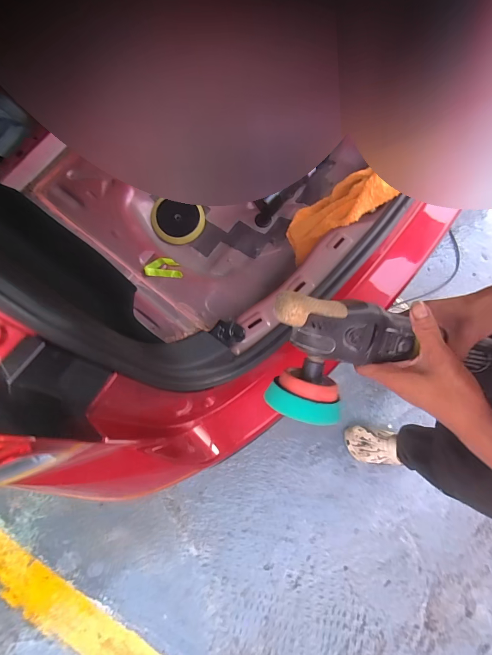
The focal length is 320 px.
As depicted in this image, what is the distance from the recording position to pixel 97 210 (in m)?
0.857

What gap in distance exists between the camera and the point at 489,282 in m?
1.362

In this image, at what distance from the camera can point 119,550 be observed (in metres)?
1.111

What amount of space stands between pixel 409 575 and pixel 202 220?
136.1cm

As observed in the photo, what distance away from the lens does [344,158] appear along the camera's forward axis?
0.923 m

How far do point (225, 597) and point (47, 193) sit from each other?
1361 mm

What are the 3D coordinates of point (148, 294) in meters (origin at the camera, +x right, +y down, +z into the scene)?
(-0.246, -0.082, 0.812)

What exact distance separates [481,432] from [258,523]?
1.058 m

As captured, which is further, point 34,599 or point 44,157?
point 34,599

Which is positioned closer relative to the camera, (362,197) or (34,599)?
(362,197)

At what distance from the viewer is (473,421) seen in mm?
305

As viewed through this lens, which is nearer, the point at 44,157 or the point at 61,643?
the point at 44,157

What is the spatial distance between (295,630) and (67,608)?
2.494 feet

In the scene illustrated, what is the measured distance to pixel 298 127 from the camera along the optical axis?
820 millimetres

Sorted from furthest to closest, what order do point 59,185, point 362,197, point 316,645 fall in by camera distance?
point 316,645, point 59,185, point 362,197

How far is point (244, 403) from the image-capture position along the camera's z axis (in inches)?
23.40

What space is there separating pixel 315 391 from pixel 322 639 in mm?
1196

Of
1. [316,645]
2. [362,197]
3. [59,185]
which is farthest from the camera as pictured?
[316,645]

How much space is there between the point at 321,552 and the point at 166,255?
3.670 ft

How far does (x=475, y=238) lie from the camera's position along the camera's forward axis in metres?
1.444

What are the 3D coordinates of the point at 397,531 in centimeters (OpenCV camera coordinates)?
(53.3, 71.9, 113.4)

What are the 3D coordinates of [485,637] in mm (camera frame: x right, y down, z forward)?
(789, 1022, 1064)

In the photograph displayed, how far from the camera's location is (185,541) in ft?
3.673
